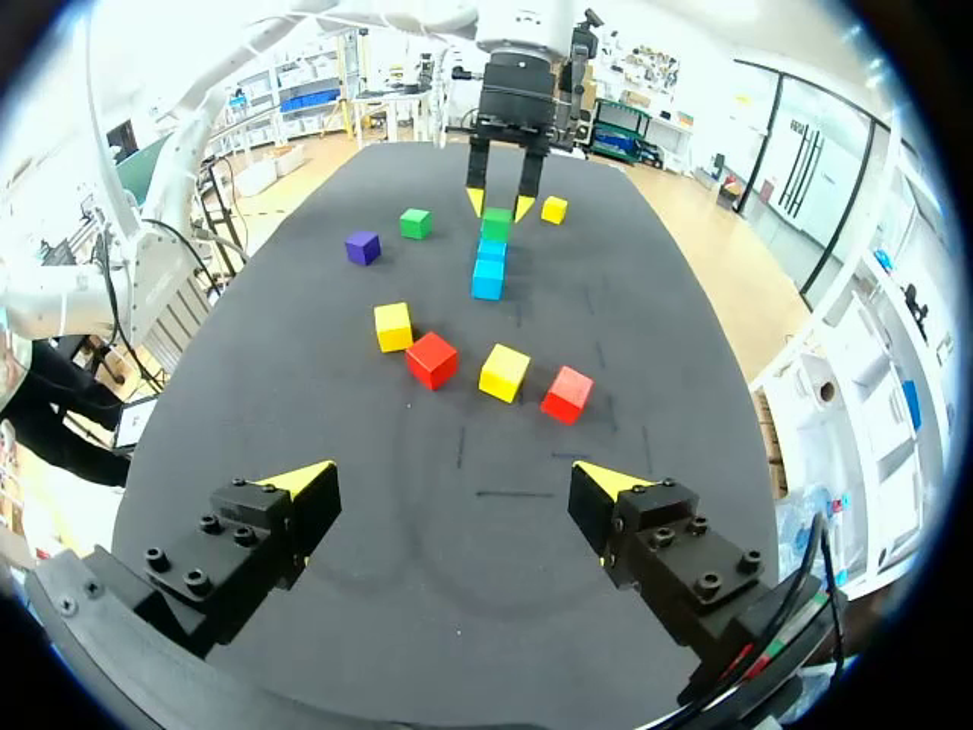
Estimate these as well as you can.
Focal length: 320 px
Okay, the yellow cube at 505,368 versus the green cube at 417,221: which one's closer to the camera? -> the yellow cube
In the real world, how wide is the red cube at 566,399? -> 0.030 metres
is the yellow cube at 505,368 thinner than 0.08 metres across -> yes
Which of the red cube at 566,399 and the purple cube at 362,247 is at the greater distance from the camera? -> the purple cube
